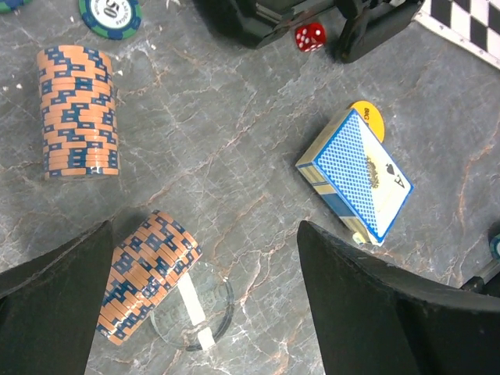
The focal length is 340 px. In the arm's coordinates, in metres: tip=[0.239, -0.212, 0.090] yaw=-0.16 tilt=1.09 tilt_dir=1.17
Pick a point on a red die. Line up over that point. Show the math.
Red die: at (308, 34)
Spot straight below the gripper: (175, 233)
Gap right in the image ≈ 0.120 m
Gap up in the image ≈ 0.162 m
Image right, in the arm's axes = (cos(yaw), sin(yaw)) = (cos(-0.16), sin(-0.16)) = (0.987, -0.159)
Image up, in the arm's axes = (-sin(yaw), cos(yaw)) = (0.159, 0.987)
Move = gap right * image right + gap up * image up = 0.120 * (0.987, -0.159) + 0.162 * (0.159, 0.987) = (0.144, 0.141) m
Goal = tip + move = (0.239, -0.212) + (0.144, 0.141) = (0.383, -0.071) m
Length of the move = sqrt(0.144^2 + 0.141^2) = 0.202 m
Already lined up (within 0.02 m)? 0.202 >= 0.02, so no
